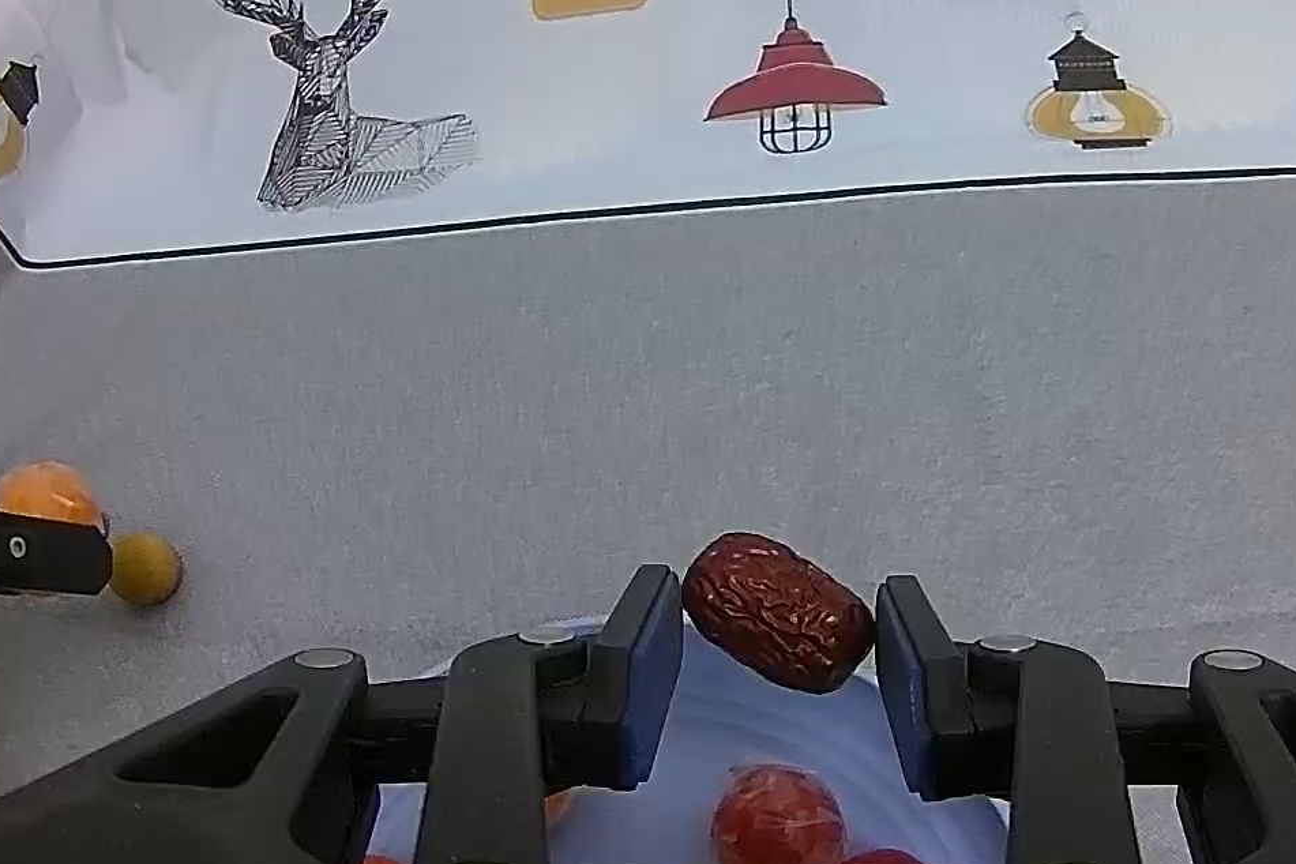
If a cloth is pulled across the picture starting from the left edge, which gets covered first: the wrinkled dark red date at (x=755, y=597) or the yellow fruit at (x=149, y=573)? -> The yellow fruit
A mislabeled point sits on the wrinkled dark red date although it was supposed to mark the yellow fruit at (x=149, y=573). Is the mistake an offset to the left or right? -> Right
Rotating the picture 90 degrees counterclockwise, which would sit farther left, the red fruit at (x=777, y=825) or the wrinkled dark red date? -> The wrinkled dark red date
Viewed upside down, would the wrinkled dark red date look higher in the photo than the red fruit at (x=777, y=825)? -> No
Moving straight from the camera at a steady speed, which of the red fruit at (x=777, y=825) or the wrinkled dark red date would be reached sooner? -> The wrinkled dark red date
